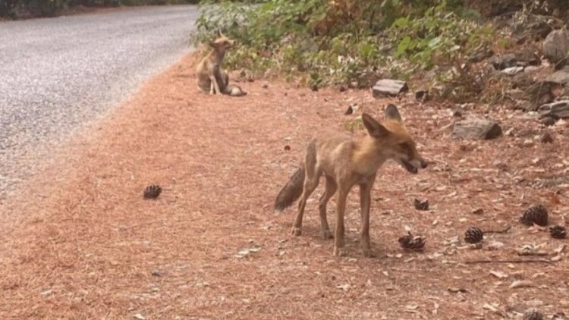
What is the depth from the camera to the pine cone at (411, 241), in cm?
496.1
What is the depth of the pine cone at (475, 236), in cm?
509.0
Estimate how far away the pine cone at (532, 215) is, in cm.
540.2
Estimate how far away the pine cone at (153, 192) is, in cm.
605.5
